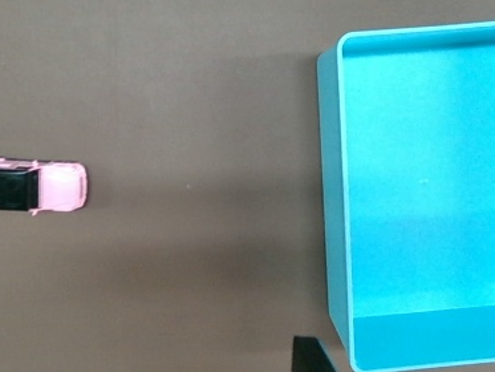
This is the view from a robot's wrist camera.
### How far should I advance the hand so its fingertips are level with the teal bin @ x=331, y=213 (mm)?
360 mm

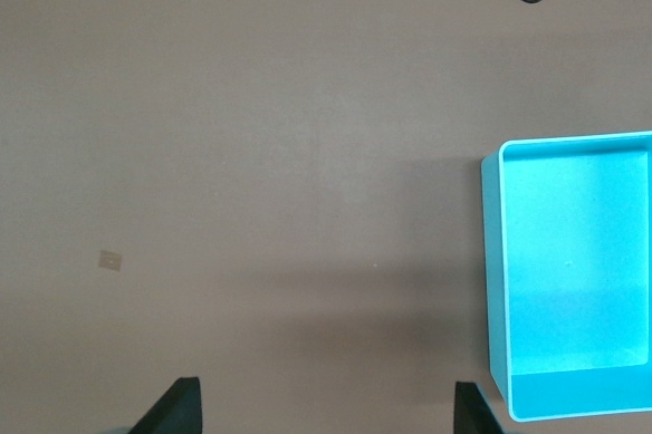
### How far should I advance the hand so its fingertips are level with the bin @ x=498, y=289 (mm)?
350 mm

